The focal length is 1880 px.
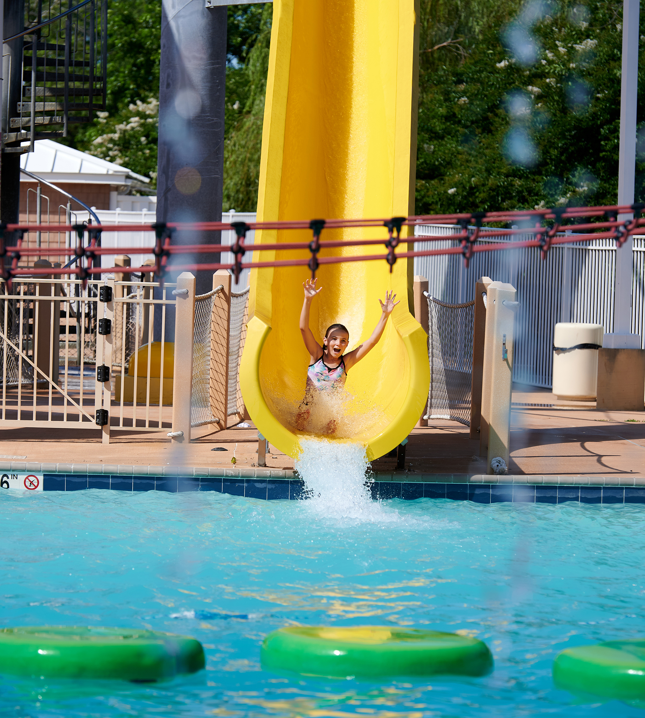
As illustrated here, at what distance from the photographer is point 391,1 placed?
19.2 m

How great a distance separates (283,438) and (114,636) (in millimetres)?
5222

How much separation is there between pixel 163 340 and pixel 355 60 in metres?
3.49

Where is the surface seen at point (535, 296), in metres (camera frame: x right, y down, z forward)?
(3.26, -0.96, 28.78)

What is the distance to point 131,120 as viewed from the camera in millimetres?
60562

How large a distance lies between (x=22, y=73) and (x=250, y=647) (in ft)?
57.7

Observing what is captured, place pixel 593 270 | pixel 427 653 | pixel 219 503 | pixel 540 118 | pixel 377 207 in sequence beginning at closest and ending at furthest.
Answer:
pixel 427 653
pixel 219 503
pixel 377 207
pixel 593 270
pixel 540 118

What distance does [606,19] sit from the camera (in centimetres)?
3972

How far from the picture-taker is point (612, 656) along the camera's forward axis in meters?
8.37

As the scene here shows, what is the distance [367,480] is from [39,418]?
5.48 metres

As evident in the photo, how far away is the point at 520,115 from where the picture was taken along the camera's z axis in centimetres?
4016

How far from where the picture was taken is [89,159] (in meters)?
44.8

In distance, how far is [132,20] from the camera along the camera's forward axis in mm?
67625

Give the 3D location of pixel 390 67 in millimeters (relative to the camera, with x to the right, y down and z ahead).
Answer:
(669, -2861, 18469)

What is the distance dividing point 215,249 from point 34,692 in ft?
6.71

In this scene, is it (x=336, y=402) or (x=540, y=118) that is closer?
(x=336, y=402)

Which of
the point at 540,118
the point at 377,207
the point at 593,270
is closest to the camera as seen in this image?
the point at 377,207

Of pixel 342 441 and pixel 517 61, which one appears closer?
pixel 342 441

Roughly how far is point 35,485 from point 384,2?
24.6 ft

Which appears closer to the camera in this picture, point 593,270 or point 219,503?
point 219,503

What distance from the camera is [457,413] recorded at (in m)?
20.3

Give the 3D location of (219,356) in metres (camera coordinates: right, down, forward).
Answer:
(-1.00, -0.03, 18.37)

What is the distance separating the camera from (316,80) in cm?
1900
